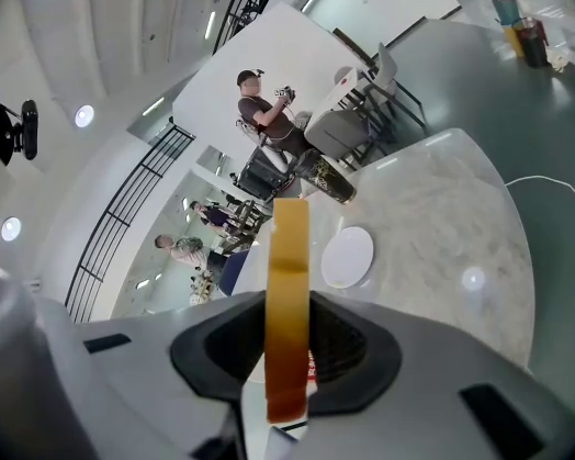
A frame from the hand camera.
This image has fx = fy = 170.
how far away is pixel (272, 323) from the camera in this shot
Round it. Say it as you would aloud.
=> nine centimetres
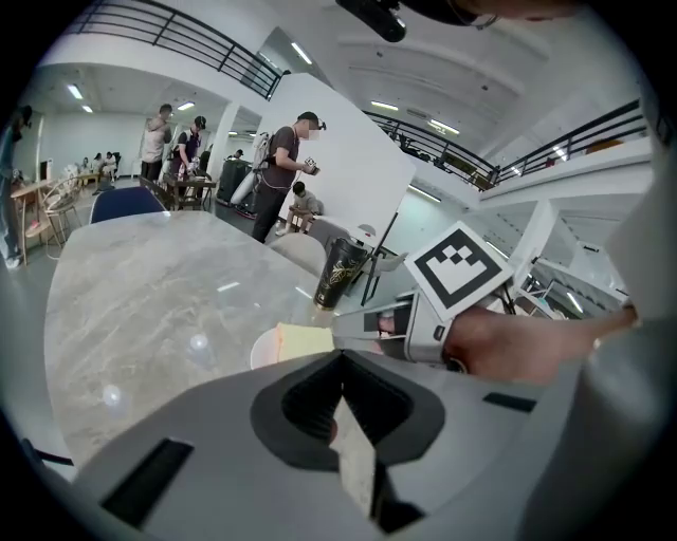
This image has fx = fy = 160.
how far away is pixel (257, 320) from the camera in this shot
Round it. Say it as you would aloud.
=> thirty centimetres
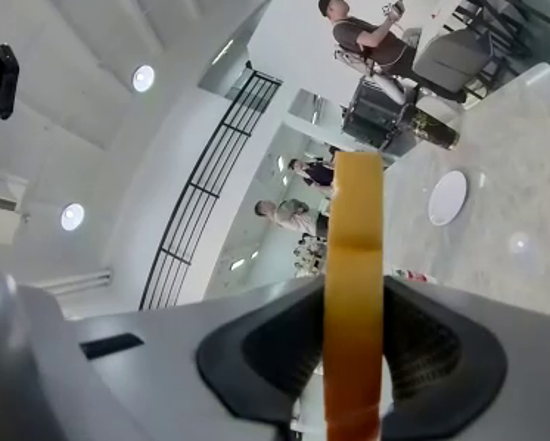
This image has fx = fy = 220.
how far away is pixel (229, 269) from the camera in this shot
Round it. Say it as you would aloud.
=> five hundred thirty-seven centimetres
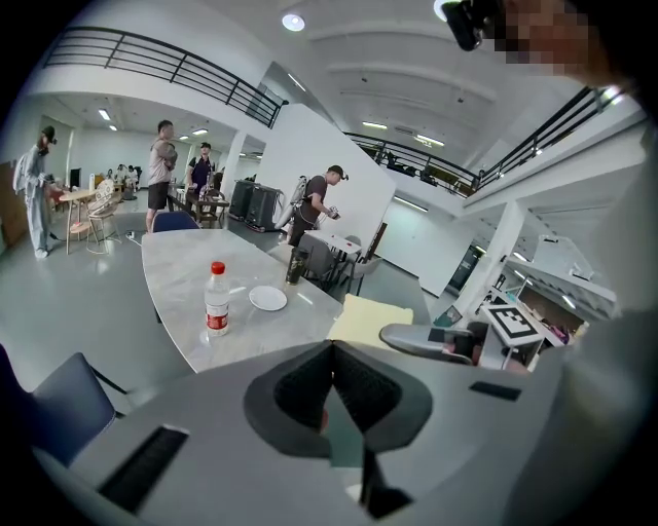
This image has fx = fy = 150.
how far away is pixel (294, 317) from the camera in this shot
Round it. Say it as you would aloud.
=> fifty-eight centimetres
